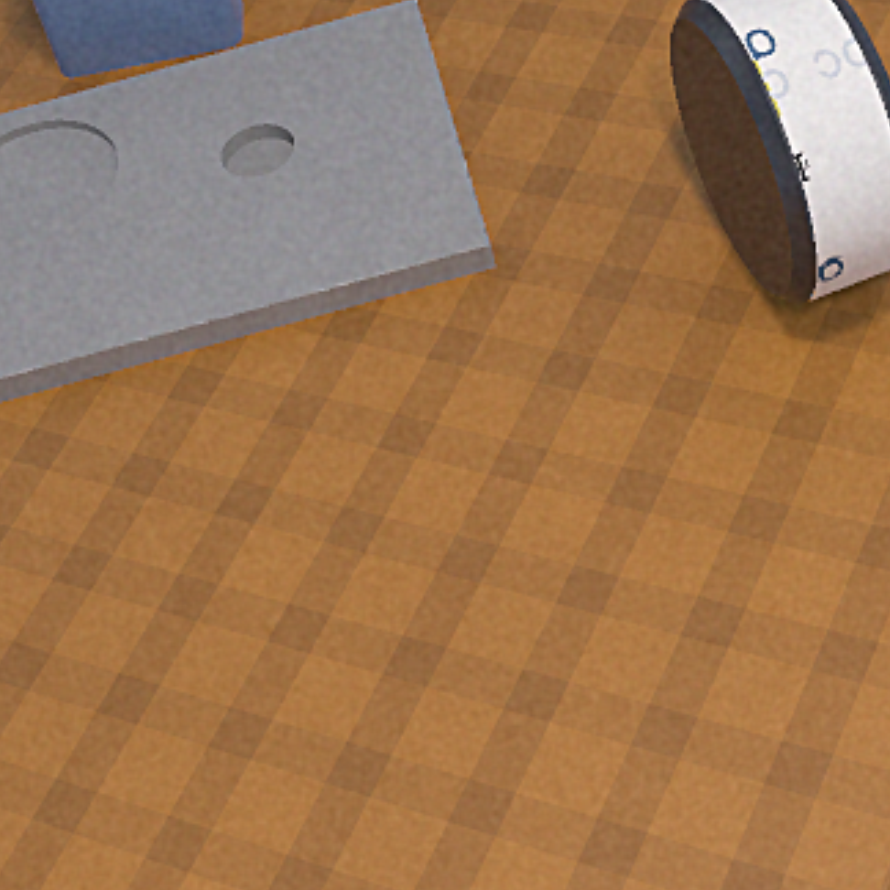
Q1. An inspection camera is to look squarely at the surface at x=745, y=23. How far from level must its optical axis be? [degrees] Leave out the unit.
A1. 88

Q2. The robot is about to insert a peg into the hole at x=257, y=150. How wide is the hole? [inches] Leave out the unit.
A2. 0.9

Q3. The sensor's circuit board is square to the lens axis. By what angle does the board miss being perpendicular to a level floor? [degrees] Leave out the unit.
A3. 49

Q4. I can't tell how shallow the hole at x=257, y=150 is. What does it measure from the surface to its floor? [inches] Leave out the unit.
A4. 0.2

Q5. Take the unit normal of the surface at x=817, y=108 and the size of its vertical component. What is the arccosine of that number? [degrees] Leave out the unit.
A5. 40

